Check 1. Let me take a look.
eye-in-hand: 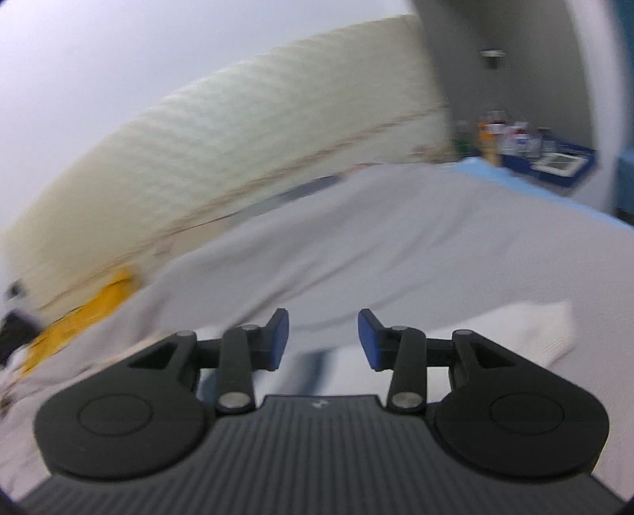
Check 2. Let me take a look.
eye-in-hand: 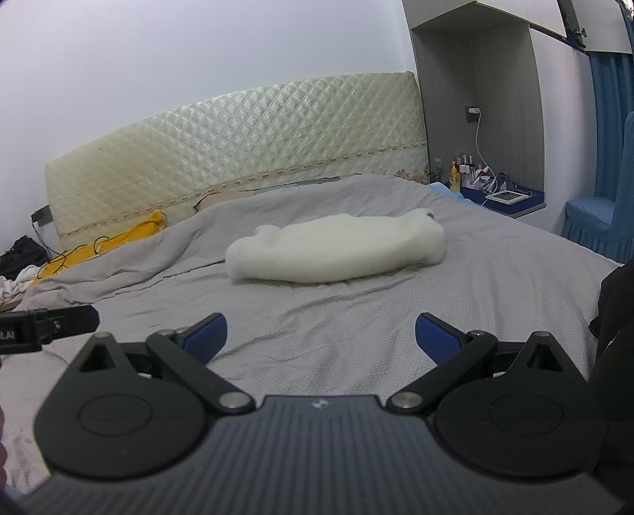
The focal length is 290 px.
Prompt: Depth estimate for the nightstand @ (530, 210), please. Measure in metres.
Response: 0.985

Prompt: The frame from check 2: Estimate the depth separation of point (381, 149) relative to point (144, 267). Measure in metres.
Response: 0.408

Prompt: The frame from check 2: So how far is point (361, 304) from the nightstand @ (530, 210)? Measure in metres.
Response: 0.960

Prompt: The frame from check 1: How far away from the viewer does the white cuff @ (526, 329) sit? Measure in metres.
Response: 0.267

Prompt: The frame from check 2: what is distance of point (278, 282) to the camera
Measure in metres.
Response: 0.596

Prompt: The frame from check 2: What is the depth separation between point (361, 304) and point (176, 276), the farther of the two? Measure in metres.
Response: 0.241

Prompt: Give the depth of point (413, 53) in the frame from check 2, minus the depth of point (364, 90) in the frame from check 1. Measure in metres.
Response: 0.312

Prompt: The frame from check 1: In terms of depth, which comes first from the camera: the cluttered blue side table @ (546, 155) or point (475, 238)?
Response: point (475, 238)

